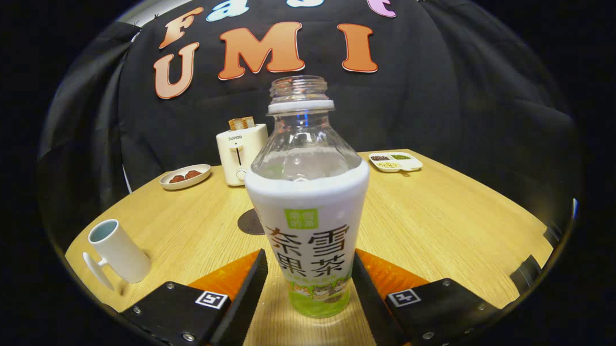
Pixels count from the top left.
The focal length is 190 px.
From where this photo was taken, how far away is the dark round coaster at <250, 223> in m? About 0.318m from the camera.
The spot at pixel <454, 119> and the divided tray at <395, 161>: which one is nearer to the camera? It looks like the divided tray at <395, 161> is nearer.
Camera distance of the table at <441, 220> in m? About 0.248m.
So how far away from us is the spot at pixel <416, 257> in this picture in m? The camera is 0.188m from the spot at pixel <416, 257>.
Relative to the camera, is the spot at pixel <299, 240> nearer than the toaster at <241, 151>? Yes
